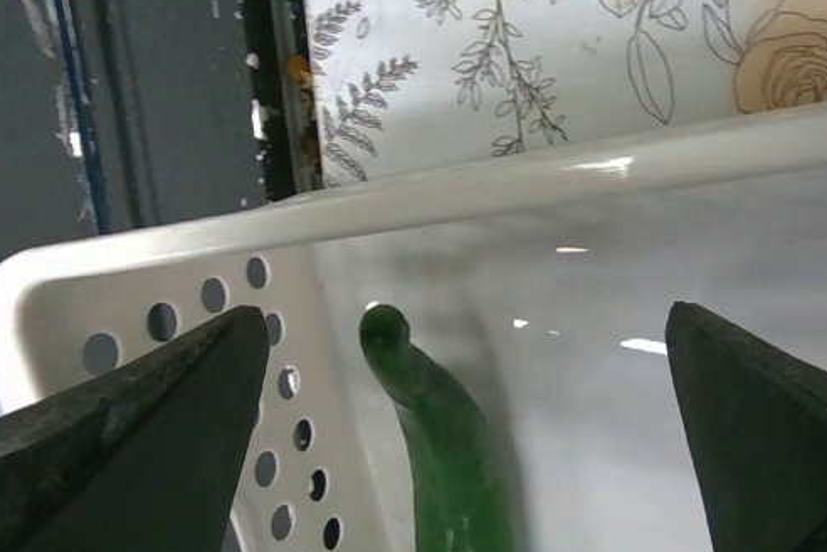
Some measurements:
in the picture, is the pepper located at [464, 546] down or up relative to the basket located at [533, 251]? down
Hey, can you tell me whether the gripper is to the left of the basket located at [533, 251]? Yes.
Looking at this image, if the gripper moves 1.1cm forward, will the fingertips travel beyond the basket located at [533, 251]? No.
